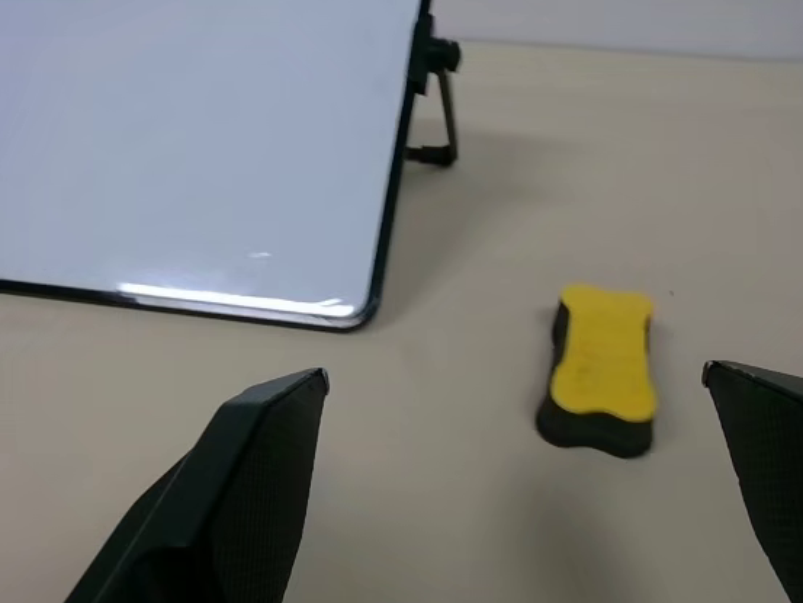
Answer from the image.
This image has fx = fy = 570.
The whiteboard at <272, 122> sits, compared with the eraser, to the left in the photo.
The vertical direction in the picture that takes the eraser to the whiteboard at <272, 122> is up.
